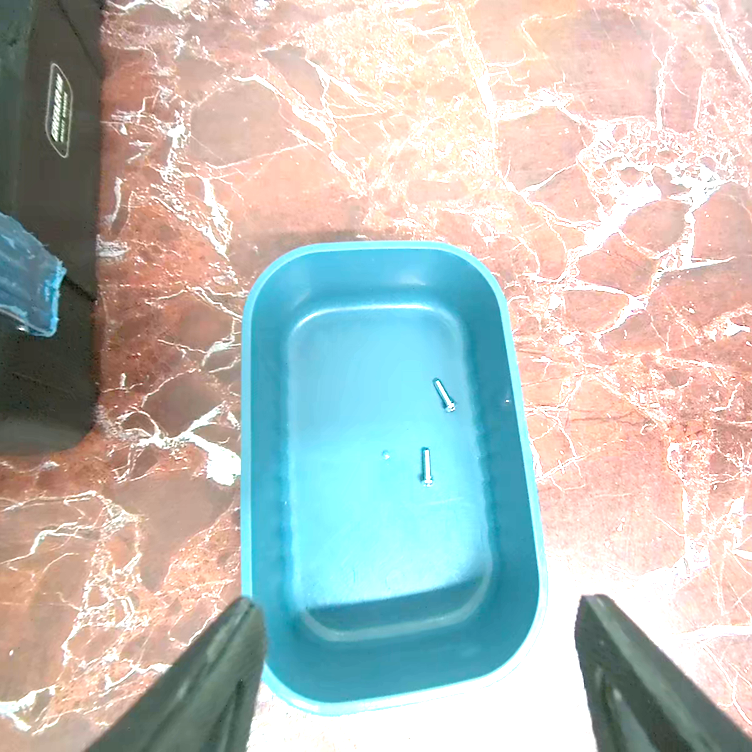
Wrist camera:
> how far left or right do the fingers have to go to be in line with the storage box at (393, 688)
Should be 0.5 in to the left.
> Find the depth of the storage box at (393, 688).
8.6 in or so.
